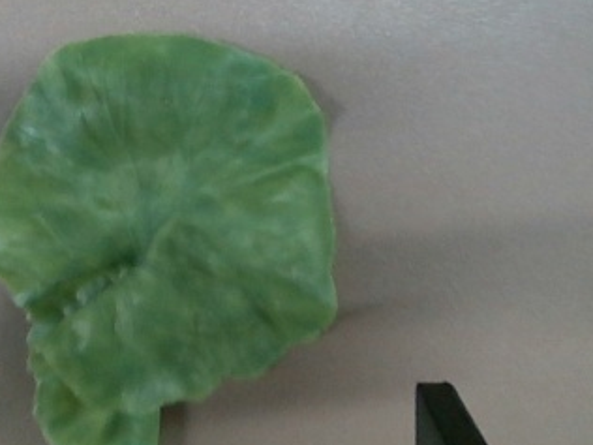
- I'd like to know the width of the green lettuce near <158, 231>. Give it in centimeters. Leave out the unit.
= 11.8
